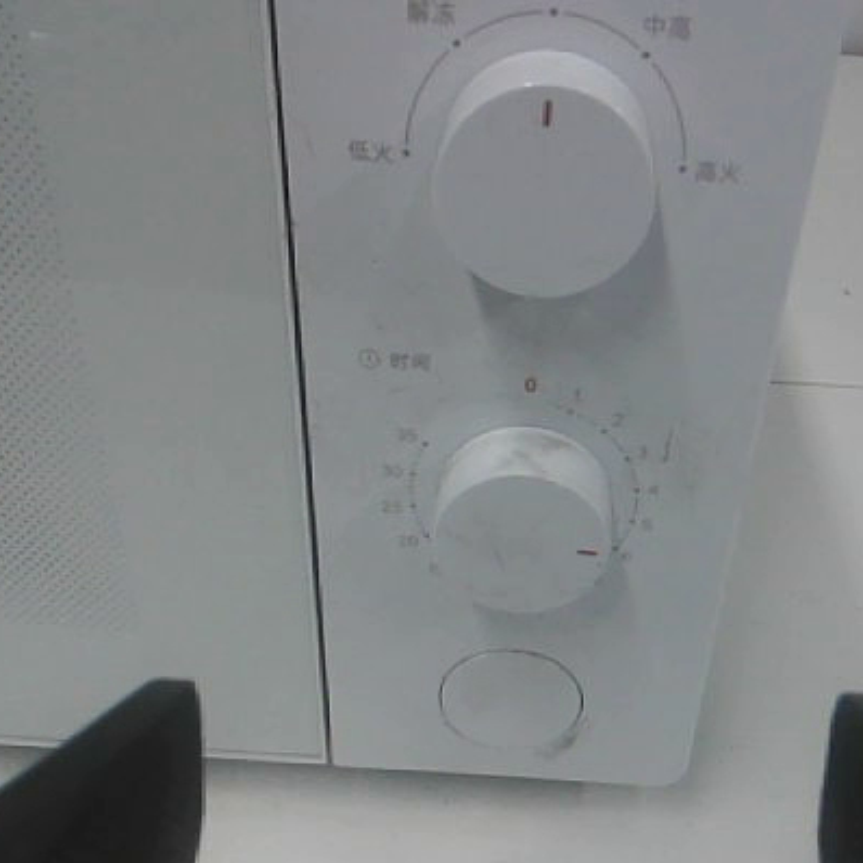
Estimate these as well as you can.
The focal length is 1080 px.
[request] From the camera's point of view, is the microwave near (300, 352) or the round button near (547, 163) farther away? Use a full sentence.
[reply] Of the round button near (547, 163) and the microwave near (300, 352), the one sitting further away is the microwave.
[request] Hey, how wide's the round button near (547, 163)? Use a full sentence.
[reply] The round button near (547, 163) has a width of 3.5 centimetres.
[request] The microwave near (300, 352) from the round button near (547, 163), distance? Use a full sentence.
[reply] The distance of the microwave near (300, 352) from the round button near (547, 163) is about 6.8 centimetres.
